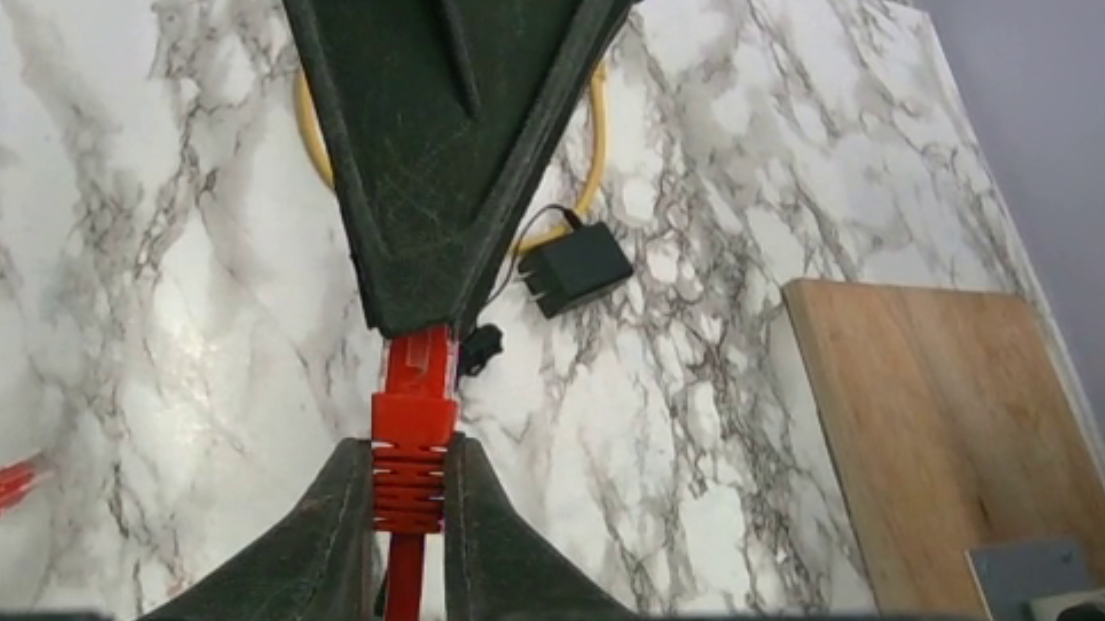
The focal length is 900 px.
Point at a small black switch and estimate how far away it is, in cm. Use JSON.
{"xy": [574, 269], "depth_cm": 46.2}
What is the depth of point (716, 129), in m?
0.592
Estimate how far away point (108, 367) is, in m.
0.373
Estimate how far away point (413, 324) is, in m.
0.137
